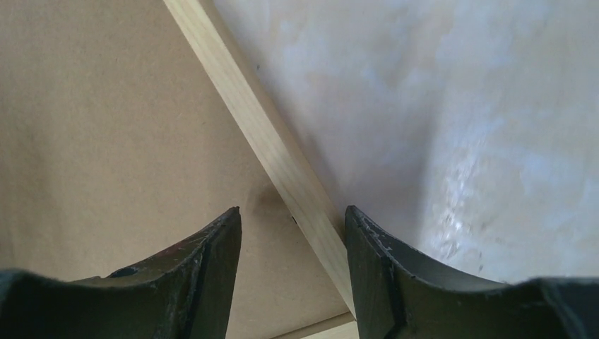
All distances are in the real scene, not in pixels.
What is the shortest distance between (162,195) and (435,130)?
0.150 m

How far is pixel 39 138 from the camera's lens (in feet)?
0.653

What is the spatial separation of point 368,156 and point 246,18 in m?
0.088

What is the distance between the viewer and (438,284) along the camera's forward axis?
0.210 feet

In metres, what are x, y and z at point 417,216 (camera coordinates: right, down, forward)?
(0.056, 0.021, 0.143)

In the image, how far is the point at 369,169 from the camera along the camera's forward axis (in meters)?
0.146

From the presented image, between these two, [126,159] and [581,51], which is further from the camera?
[126,159]

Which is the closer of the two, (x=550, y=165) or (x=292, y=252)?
(x=550, y=165)

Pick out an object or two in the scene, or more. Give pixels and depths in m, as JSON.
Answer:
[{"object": "board", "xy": [105, 127], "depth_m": 0.180}]

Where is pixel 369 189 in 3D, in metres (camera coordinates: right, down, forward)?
(0.034, 0.009, 0.148)

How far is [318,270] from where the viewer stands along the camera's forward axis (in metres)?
0.160

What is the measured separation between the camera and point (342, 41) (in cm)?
13.7

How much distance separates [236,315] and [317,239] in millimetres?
78

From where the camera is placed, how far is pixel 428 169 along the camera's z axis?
13.8 centimetres

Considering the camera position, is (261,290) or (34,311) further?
(261,290)

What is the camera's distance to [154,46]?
6.26 inches

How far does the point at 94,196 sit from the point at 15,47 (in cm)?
10.5

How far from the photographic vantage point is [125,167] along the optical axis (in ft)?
0.596
